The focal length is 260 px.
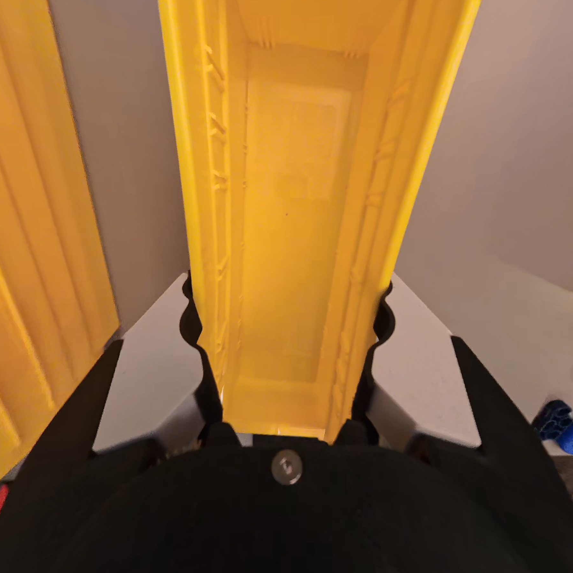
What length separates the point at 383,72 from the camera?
13.6 cm

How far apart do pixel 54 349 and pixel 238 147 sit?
0.183 meters

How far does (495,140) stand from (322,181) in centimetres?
14.6

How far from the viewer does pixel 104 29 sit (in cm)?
17.4

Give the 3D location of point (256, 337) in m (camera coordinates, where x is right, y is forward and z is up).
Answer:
(-0.028, 0.244, -0.048)

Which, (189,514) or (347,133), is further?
(347,133)

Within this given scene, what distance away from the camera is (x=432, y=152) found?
20.6 cm

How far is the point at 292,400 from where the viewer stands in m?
0.228

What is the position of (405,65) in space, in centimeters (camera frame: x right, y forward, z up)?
(5.2, 11.2, 9.7)

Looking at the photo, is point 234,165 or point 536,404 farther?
point 536,404

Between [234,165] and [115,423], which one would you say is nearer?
[115,423]

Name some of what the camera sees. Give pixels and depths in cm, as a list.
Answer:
- lone yellow bin [296,179]: 19.0 cm

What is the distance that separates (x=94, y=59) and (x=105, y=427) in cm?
24.1

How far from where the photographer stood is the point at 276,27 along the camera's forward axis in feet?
0.479

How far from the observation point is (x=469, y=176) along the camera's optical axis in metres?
0.214

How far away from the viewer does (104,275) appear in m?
0.238

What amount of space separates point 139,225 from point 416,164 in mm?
223

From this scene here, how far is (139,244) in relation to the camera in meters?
0.237
